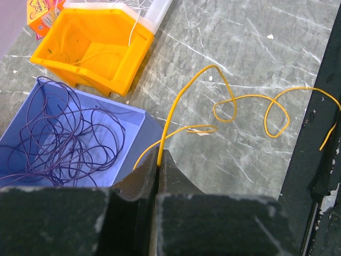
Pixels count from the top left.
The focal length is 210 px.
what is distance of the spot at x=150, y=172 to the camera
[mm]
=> 98 mm
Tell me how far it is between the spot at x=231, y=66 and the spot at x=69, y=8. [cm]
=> 31.0 cm
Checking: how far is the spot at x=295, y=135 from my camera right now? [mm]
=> 252 mm
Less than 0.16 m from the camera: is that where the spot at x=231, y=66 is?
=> no
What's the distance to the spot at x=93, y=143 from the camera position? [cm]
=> 34.2 cm
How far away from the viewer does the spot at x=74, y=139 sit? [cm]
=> 35.8 cm
